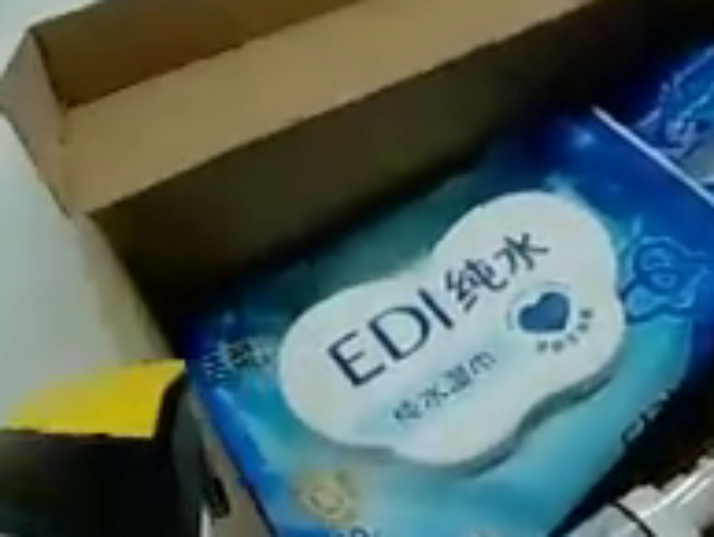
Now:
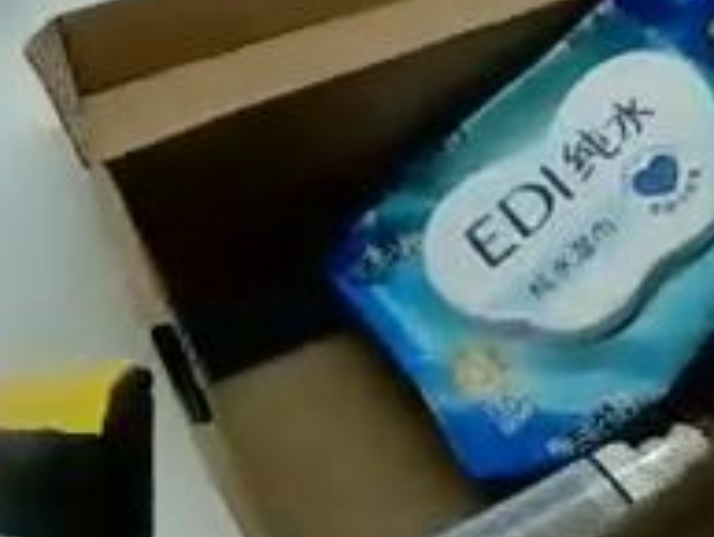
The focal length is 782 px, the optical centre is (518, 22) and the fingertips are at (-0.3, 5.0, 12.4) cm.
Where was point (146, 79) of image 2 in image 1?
[131, 89]
